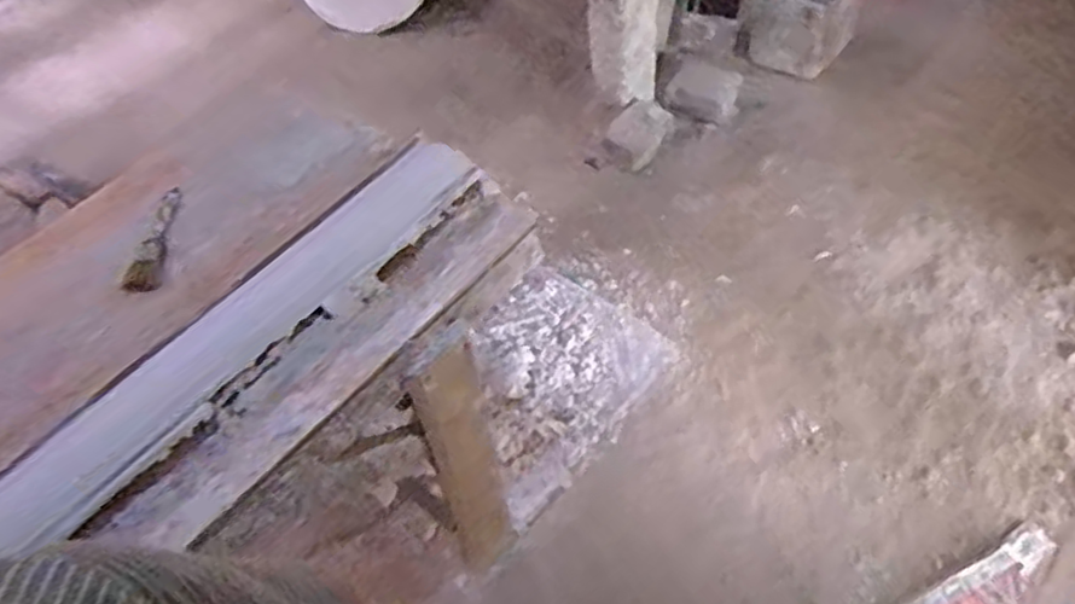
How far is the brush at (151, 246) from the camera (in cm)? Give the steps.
Edge pixels: (178, 187), (130, 292)
Physical size parallel to the image plane ≈ 17.4 cm
Size in the image = √((178 − 130)² + (292 − 187)²) = 115 px
Focal length ≈ 790 px
Distance = focal length × physical size / size in the image = 790 × 17.4 / 115 = 119.5 cm
